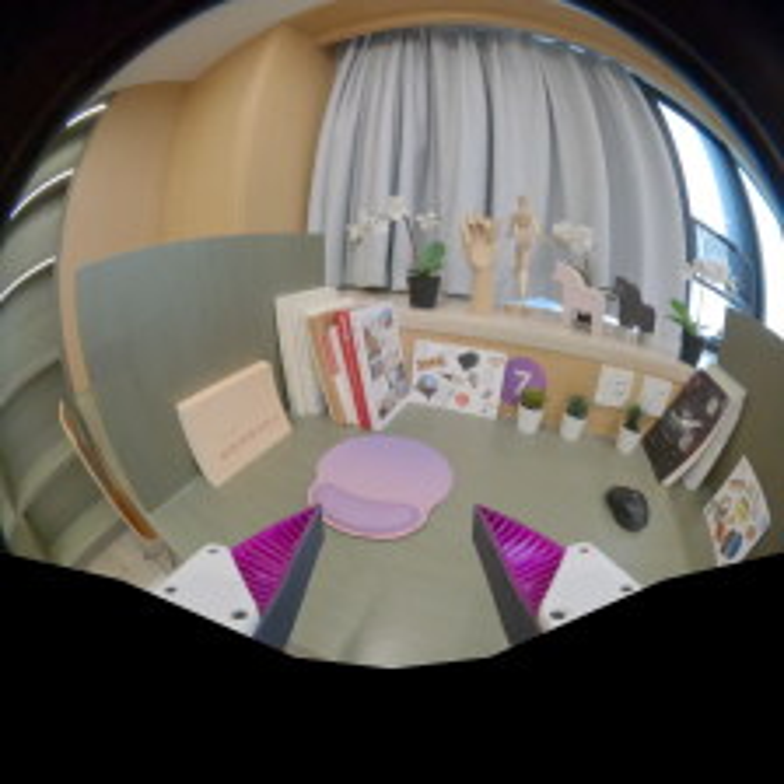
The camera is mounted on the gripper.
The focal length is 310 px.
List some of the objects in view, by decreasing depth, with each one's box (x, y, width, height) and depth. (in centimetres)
1. sticker sheet: [410, 340, 98, 80]; 69.9 cm
2. wooden mannequin figure: [508, 196, 45, 105]; 64.6 cm
3. book: [350, 301, 60, 129]; 62.7 cm
4. book: [276, 287, 64, 129]; 61.8 cm
5. wooden hand model: [462, 214, 38, 101]; 60.8 cm
6. small potted plant: [518, 385, 28, 49]; 60.2 cm
7. white orchid plant: [346, 196, 98, 80]; 60.2 cm
8. pink horse figurine: [553, 262, 53, 74]; 59.4 cm
9. book: [326, 326, 31, 98]; 58.3 cm
10. book: [304, 298, 50, 126]; 58.1 cm
11. small potted plant: [560, 396, 28, 45]; 57.5 cm
12. black horse figurine: [612, 276, 42, 56]; 53.0 cm
13. small potted plant: [616, 402, 28, 53]; 51.4 cm
14. purple mouse pad: [308, 434, 144, 105]; 47.7 cm
15. black computer mouse: [606, 486, 42, 46]; 35.5 cm

